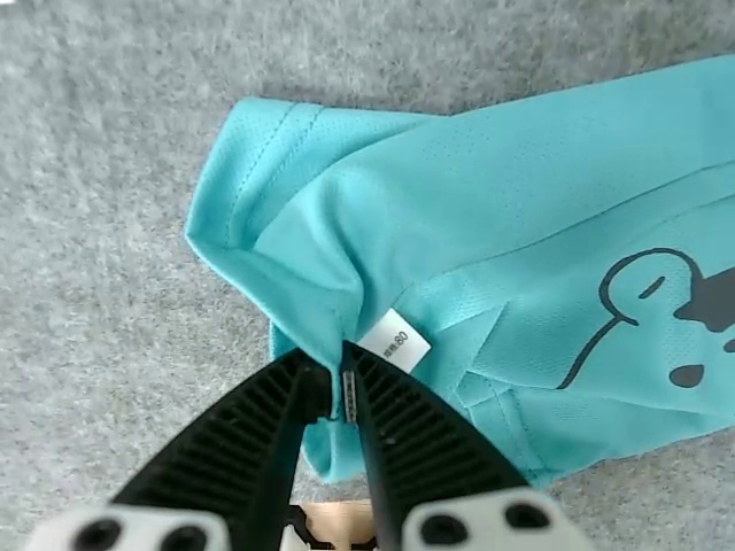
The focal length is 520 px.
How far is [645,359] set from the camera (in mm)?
167

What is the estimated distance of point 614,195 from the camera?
0.146 meters

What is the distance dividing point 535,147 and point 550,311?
0.050m

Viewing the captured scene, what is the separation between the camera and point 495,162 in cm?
14.1

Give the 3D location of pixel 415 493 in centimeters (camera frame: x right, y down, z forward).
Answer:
(1.0, 3.6, 8.4)

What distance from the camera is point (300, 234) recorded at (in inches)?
5.73

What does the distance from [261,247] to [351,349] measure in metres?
0.041

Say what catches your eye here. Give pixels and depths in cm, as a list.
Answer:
- small white label (393, 340): 15.8 cm

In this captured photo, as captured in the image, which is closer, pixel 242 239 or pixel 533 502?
pixel 533 502

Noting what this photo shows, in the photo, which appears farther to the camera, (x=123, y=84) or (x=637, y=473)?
(x=637, y=473)

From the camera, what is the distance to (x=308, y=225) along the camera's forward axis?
144 mm

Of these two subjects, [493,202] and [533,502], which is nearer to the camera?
[533,502]

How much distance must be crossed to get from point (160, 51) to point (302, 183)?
51mm

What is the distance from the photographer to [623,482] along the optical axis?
0.219m

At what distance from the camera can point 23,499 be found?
22.2 cm

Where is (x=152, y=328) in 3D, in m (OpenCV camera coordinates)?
(-0.069, 0.020, 0.180)

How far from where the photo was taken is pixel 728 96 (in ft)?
0.444

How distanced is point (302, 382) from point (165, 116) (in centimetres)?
8.5
